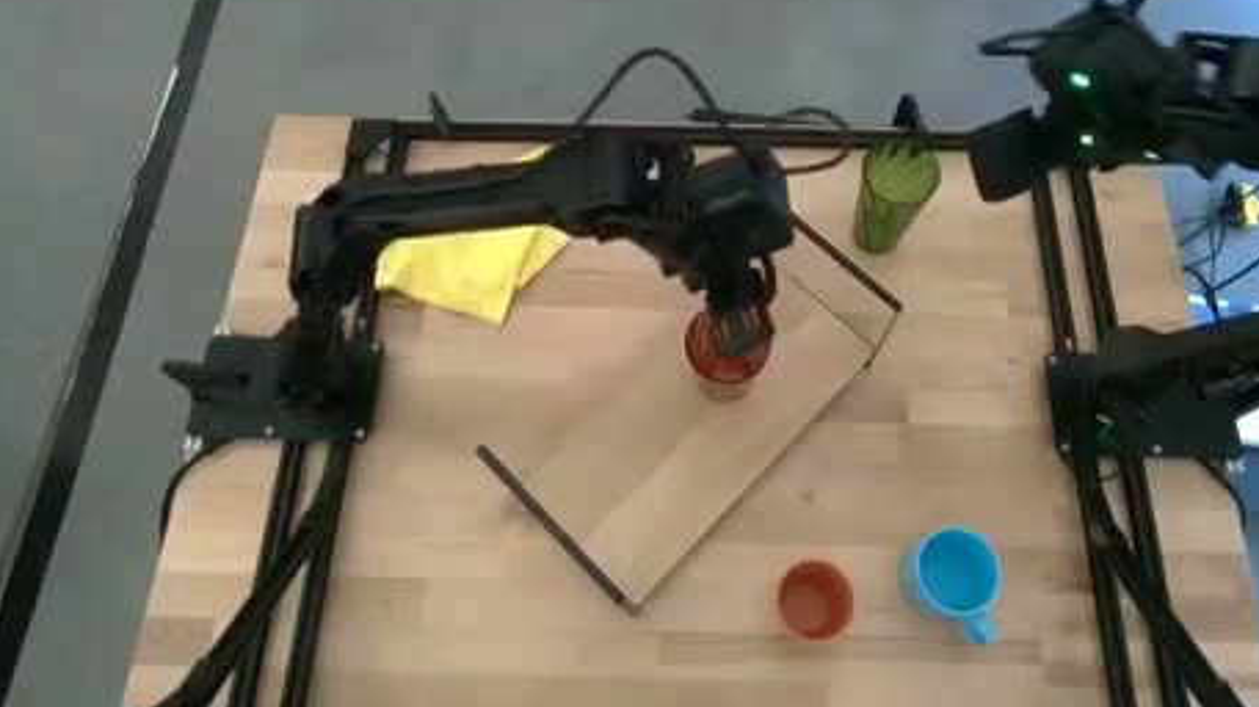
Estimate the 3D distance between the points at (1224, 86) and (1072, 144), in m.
0.14
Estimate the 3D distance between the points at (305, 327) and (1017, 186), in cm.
64.3
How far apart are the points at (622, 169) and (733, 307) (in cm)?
17.3
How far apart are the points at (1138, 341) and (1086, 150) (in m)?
0.31
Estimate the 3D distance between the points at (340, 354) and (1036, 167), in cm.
70.1
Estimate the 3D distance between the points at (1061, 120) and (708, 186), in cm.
29.4
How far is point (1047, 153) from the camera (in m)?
0.73
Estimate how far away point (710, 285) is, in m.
0.78
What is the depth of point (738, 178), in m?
0.66
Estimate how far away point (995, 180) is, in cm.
70.8
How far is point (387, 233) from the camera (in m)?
0.66
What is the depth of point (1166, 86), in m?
0.59
